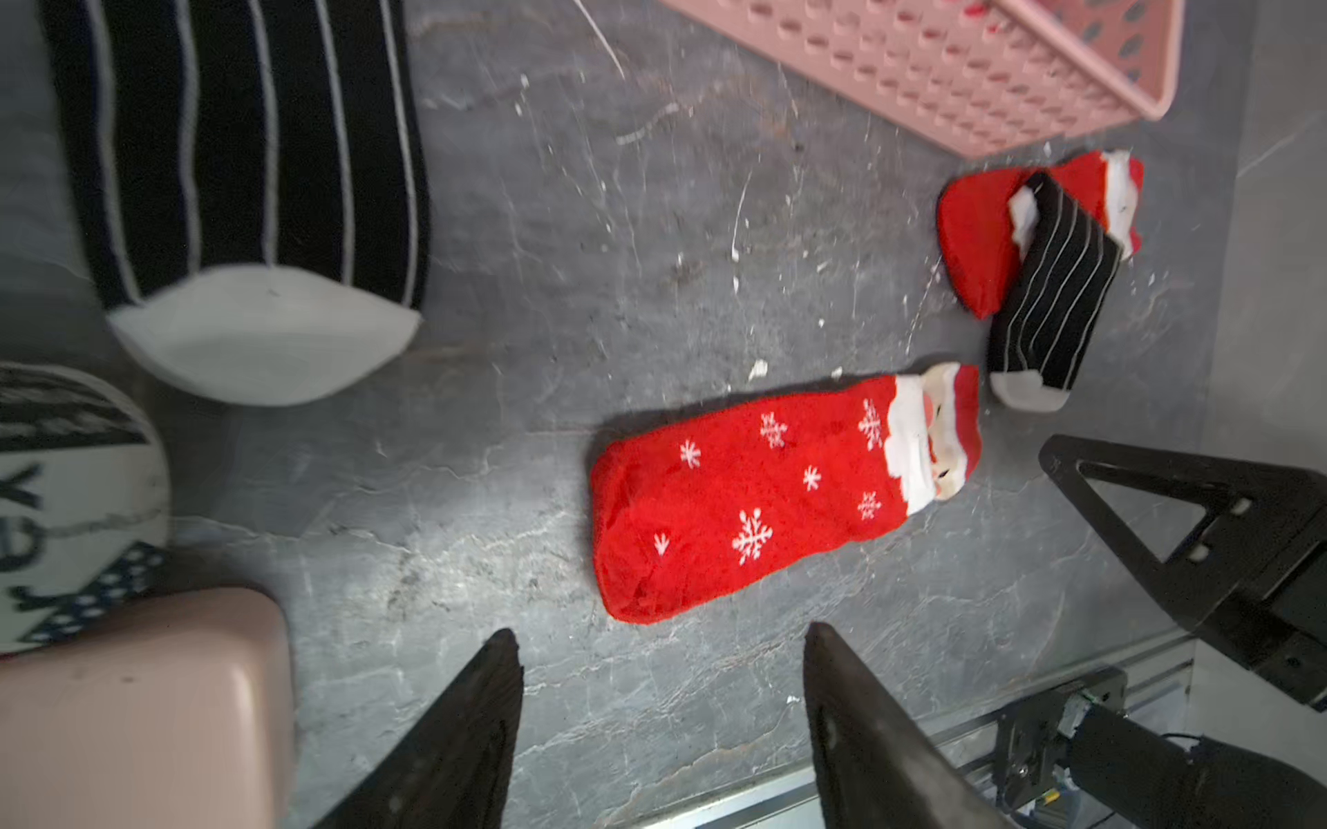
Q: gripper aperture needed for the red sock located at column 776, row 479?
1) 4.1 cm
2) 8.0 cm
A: 2)
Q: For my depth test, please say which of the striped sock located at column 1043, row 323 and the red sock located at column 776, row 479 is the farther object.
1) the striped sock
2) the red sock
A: 1)
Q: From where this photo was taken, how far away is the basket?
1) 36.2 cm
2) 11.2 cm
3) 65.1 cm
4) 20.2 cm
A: 4)
